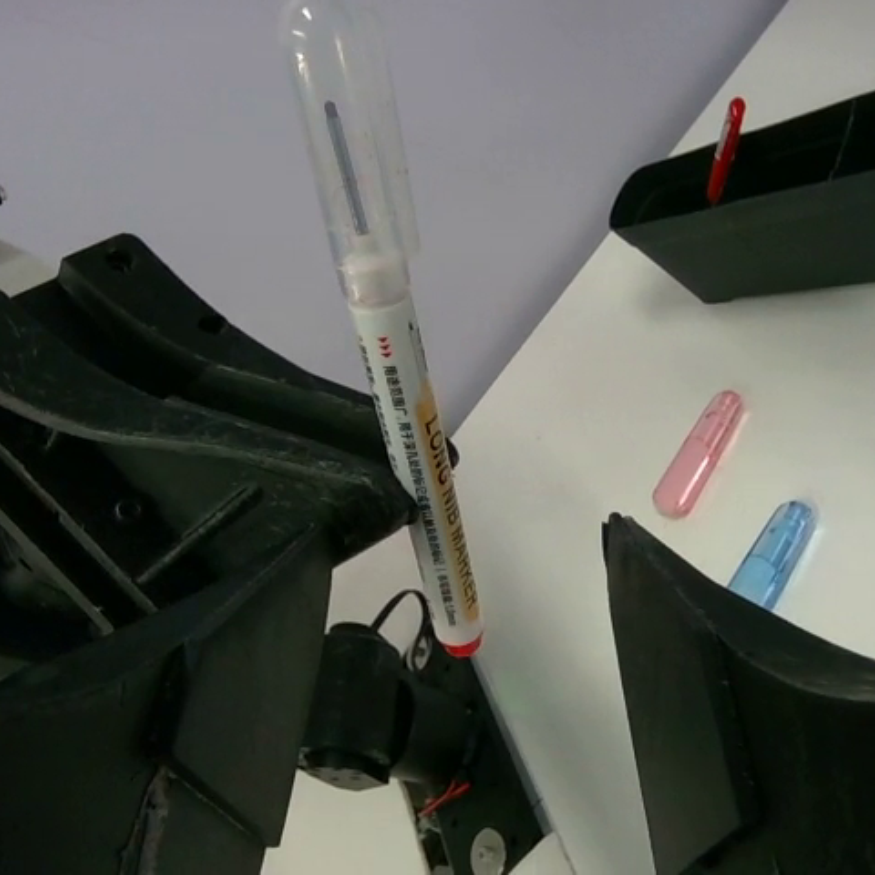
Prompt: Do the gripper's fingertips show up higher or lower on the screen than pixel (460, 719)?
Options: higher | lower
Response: higher

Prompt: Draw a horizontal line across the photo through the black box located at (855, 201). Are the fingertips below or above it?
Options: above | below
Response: below

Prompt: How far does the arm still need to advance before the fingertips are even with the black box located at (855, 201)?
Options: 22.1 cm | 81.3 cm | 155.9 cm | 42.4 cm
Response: 22.1 cm

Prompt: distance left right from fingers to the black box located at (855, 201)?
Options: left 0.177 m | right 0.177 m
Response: right 0.177 m

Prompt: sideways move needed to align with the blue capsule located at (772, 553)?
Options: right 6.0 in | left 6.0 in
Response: right 6.0 in

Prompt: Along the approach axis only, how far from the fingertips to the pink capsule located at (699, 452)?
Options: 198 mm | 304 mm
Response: 198 mm

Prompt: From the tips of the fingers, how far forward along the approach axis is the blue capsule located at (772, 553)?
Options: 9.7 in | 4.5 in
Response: 4.5 in

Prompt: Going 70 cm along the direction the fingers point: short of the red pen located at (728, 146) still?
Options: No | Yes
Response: No

